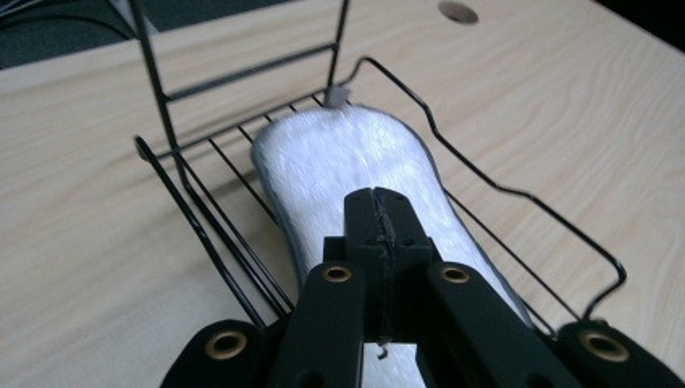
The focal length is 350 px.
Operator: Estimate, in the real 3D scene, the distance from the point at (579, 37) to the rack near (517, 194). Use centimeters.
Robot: 30.5
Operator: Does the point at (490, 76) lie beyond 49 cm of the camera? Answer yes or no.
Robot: no
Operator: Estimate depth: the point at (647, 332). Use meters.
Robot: 0.213
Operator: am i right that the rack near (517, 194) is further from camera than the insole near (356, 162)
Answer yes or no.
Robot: yes
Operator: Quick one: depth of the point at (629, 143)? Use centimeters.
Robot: 32.2
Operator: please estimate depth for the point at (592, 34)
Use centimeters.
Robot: 43.6
